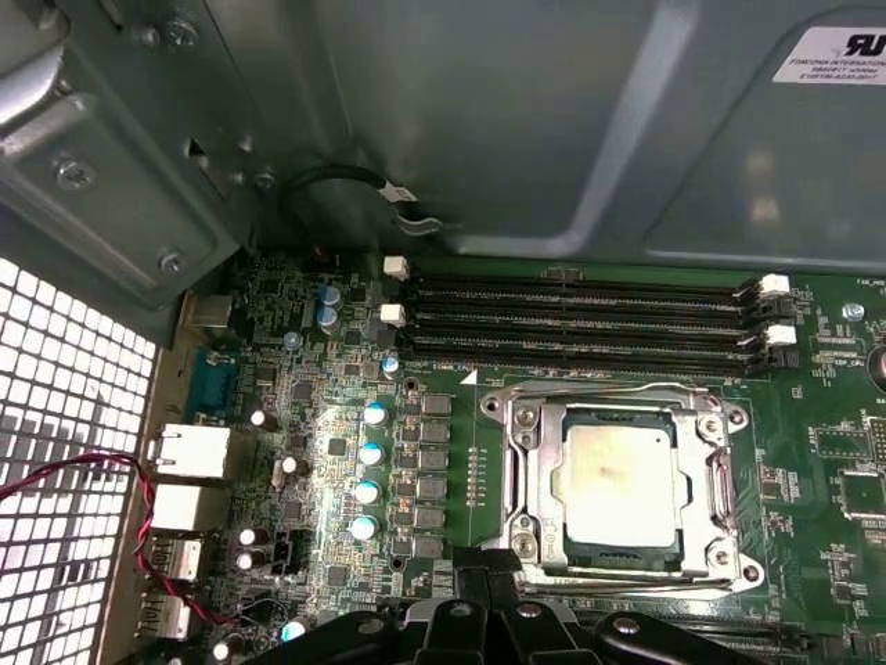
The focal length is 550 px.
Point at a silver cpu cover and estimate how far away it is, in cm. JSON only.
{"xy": [616, 488], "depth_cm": 19.7}
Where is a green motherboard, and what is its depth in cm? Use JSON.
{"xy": [810, 449], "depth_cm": 20.7}
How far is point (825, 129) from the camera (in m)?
0.149
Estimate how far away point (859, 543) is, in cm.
19.7
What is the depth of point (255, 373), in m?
0.220
